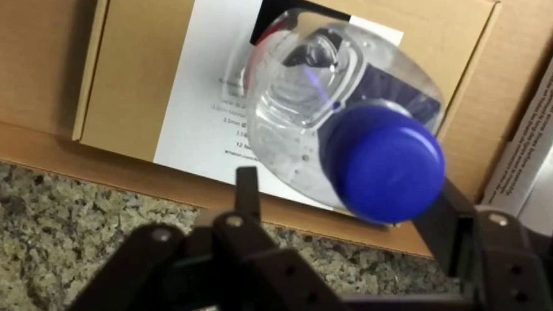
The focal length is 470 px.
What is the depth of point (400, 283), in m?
0.392
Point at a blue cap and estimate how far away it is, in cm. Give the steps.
Position in the image: (382, 155)
Edge pixels: (353, 108), (414, 217)
Span in pixels = √((414 - 353)² + (217 - 108)²) = 125 px
Real span ≈ 3.4 cm
Distance = focal length × real span / span in pixels = 470 × 3.4 / 125 = 12.8 cm
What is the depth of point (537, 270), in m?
0.096
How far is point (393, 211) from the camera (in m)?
0.126
